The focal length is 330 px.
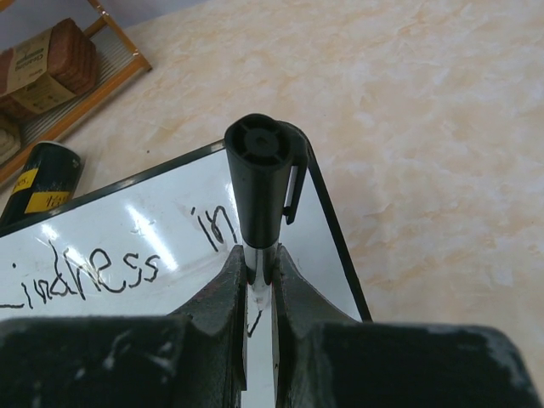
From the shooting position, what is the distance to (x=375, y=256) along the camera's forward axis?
28.4cm

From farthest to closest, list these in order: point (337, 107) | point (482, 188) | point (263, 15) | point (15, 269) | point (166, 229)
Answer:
point (263, 15)
point (337, 107)
point (482, 188)
point (15, 269)
point (166, 229)

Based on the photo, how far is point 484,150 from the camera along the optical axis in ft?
0.954

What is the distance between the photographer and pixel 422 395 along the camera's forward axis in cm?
3.0

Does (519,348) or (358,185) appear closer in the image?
(519,348)

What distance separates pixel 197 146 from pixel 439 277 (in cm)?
29.4

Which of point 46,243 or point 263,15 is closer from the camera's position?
point 46,243

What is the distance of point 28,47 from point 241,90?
13.58 inches

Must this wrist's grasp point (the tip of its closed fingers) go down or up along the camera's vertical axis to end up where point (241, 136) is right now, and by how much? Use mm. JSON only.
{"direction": "up", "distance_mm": 34}

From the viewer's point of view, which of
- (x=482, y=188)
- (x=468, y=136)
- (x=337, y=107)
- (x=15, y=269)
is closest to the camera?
(x=15, y=269)

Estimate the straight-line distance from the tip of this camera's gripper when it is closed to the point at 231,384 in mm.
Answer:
74

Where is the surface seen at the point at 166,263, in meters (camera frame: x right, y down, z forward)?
(-0.067, 0.035, 0.209)

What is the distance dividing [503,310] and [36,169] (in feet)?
1.632

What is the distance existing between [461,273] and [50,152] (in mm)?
469

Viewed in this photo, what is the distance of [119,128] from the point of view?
46.7 cm

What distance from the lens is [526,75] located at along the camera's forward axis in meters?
0.307

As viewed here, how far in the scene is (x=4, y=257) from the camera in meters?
0.226

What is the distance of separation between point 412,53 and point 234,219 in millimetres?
295

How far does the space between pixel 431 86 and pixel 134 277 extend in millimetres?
324

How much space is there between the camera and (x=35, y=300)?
23.1 cm

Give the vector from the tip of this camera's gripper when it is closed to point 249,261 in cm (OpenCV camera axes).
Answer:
(-0.4, -0.2, -3.6)

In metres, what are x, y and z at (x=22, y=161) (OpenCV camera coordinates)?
(-0.359, -0.066, 0.473)

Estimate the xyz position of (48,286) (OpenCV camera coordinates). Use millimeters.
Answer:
(-154, 55, 227)

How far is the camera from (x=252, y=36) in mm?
455

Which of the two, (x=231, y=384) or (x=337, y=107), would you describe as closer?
(x=231, y=384)

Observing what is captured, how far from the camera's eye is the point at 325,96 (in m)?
0.372

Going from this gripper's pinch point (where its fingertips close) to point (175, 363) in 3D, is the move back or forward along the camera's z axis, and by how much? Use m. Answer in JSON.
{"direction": "back", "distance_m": 0.108}
